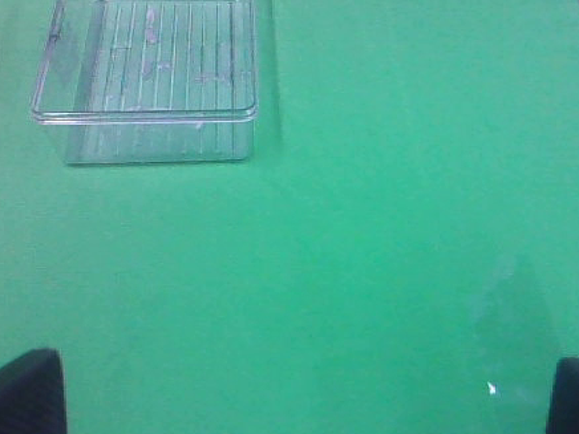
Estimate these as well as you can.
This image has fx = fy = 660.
The distance from the fingertips to the green cloth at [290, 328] is 24.7 cm.
